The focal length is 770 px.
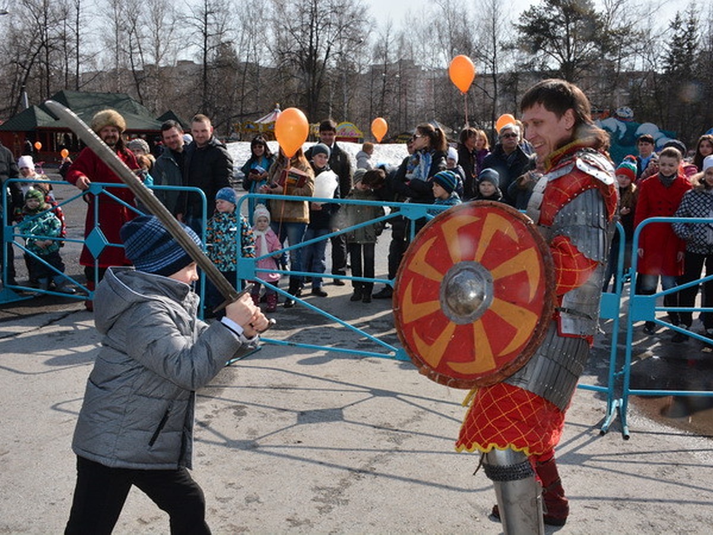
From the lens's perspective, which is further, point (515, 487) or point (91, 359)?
point (91, 359)

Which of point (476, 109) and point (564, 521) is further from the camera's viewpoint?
point (476, 109)

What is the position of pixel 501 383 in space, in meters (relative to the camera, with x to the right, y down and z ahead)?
(0.50, 0.40, 2.67)

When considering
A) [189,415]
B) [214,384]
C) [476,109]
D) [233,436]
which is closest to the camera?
[189,415]

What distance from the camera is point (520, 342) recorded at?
2500 millimetres

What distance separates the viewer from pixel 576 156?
2.72m

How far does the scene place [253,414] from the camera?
459cm

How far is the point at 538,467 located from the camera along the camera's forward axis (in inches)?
133

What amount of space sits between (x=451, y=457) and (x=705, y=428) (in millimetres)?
1771

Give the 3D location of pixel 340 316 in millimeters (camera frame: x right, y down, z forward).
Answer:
(-148, 460, 7227)

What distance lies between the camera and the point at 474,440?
105 inches

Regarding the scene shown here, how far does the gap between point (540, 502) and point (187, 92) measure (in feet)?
173

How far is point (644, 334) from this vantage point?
7094 millimetres

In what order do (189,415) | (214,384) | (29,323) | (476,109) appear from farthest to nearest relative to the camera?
(476,109) → (29,323) → (214,384) → (189,415)

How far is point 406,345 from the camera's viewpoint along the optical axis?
2.78 metres

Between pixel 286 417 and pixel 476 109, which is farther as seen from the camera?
pixel 476 109

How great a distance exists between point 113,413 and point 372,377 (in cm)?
320

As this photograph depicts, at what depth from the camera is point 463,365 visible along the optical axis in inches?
102

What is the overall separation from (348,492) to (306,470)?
0.31m

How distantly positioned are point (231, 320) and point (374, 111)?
195 ft

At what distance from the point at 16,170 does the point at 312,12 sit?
145ft

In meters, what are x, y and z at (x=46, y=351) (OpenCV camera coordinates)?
(-2.32, 0.63, 5.75)

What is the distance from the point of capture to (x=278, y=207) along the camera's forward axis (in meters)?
7.79
